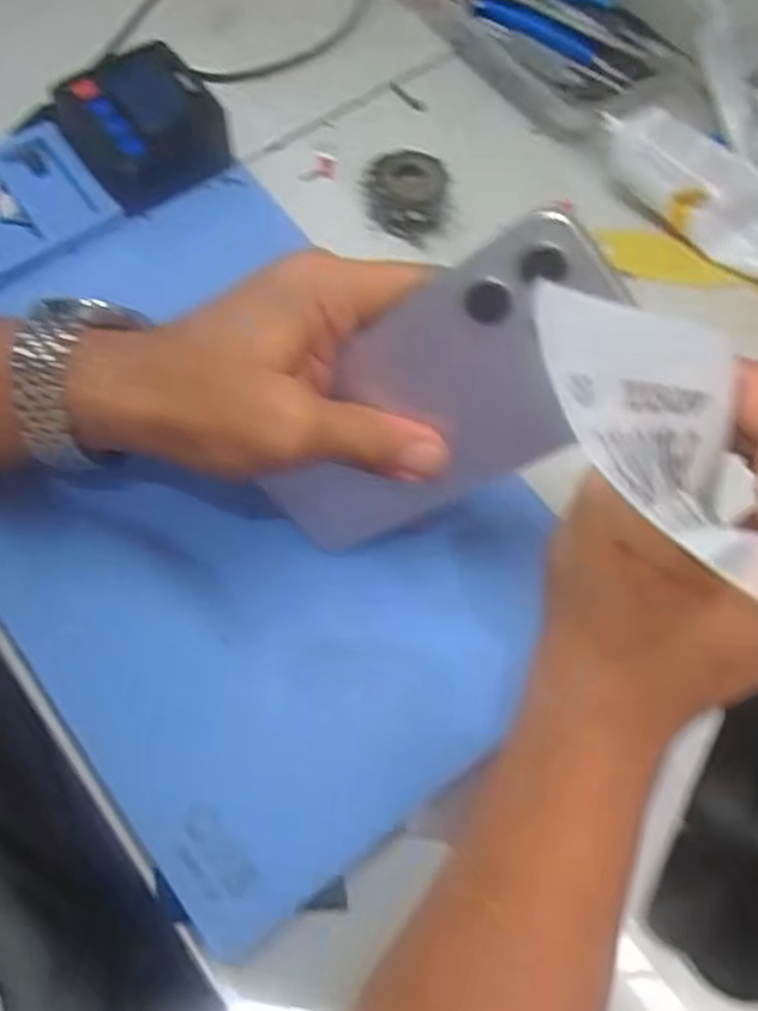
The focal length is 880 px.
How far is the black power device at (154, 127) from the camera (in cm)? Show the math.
Edges: (81, 159), (210, 91)
True size ≈ 7.6 cm
Size in pixels = √((210 - 81)² + (159 - 91)²) = 146 px
Distance from the camera = focal length × true size / size in pixels = 880 × 7.6 / 146 = 45.8 cm
